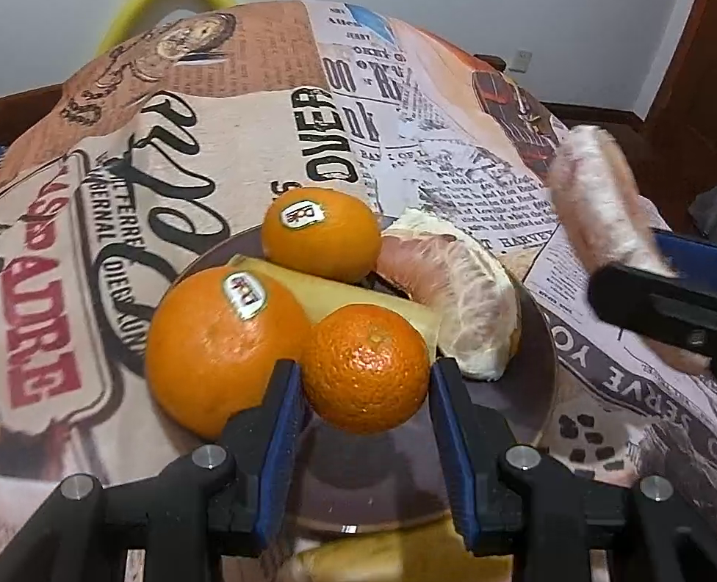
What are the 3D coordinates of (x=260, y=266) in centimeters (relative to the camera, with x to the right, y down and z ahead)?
(-4.7, -1.1, 21.1)

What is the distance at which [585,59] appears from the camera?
159.2 centimetres

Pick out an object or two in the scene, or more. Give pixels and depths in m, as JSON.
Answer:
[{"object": "dark plate", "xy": [538, 379], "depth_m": 0.195}, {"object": "newsprint tablecloth", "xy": [192, 151], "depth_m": 0.324}, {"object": "peeled pomelo segment", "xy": [453, 298], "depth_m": 0.223}, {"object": "small mandarin", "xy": [366, 368], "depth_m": 0.112}]

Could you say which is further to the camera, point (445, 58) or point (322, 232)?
point (445, 58)

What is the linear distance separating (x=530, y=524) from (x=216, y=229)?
25.8cm

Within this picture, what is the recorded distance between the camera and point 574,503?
0.213ft

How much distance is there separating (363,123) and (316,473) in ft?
1.036

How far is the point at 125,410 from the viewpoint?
17.3cm

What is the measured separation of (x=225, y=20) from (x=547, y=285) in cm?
44.3

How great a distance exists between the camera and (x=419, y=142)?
1.286ft

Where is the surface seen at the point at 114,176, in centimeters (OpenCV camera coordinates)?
(-17.2, -7.7, 27.7)

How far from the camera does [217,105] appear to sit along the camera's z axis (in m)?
0.359

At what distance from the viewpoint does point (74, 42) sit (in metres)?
0.980

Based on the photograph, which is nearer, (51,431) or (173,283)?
(51,431)

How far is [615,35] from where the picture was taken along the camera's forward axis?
1.516m

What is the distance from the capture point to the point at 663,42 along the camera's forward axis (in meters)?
1.555

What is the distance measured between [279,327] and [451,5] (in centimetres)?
152.2

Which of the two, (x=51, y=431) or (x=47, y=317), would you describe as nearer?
(x=51, y=431)
